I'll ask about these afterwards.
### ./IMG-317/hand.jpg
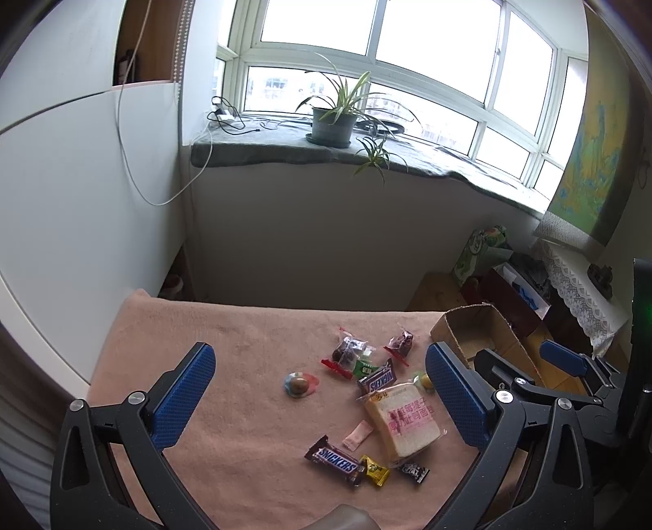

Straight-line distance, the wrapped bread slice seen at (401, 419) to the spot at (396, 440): 3 cm.
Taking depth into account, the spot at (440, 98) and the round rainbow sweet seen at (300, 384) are 167 cm apart.
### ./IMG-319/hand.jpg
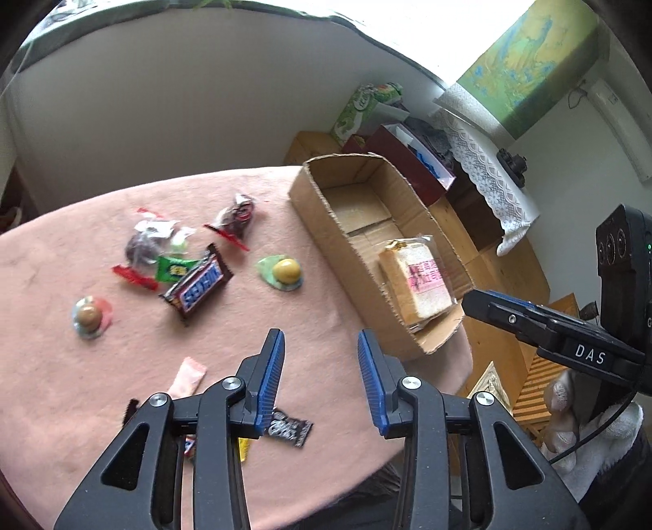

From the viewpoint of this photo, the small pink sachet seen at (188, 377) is 19 cm away.
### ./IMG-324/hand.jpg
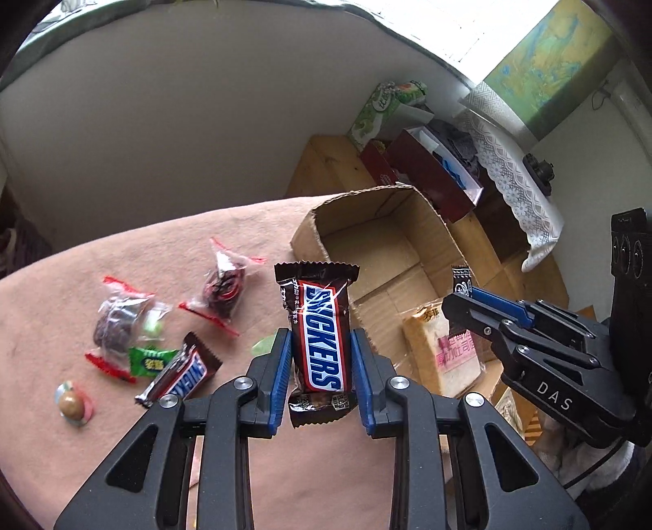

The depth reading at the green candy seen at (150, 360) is 16 cm.
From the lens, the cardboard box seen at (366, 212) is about 29 cm away.
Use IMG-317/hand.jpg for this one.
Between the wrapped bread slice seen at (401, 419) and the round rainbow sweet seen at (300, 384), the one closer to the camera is the wrapped bread slice.
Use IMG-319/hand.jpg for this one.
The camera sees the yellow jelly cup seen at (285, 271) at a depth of 26 cm.
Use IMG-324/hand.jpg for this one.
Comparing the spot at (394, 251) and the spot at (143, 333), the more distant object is the spot at (394, 251).
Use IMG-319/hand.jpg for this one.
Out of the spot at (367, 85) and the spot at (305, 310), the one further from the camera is the spot at (367, 85).
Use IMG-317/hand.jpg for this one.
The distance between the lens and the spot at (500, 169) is 152 cm.
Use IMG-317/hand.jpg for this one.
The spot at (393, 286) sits 108 cm from the camera.
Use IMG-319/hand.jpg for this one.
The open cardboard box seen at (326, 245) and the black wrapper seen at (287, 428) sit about 20 cm from each other.
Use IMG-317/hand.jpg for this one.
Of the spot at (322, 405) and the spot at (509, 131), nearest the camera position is the spot at (322, 405).
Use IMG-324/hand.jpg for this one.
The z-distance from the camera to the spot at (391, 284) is 28 cm.
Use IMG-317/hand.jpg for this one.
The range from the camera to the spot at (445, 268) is 105 cm.
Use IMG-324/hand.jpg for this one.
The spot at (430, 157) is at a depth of 62 cm.
